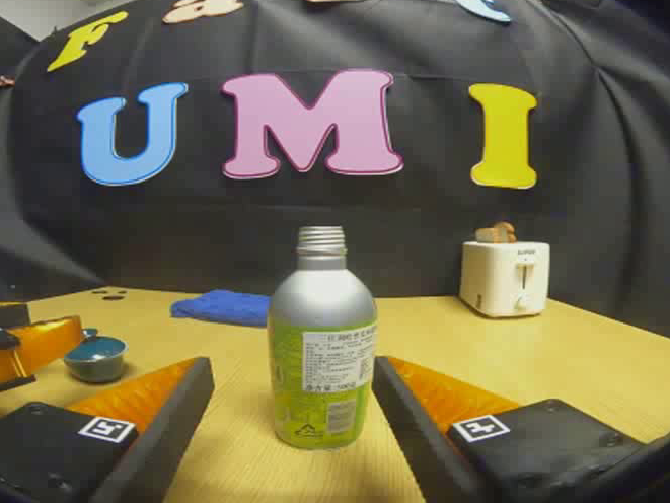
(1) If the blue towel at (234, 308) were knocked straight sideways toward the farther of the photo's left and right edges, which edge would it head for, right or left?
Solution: Right
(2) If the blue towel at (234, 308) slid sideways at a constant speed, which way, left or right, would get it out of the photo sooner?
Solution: Left
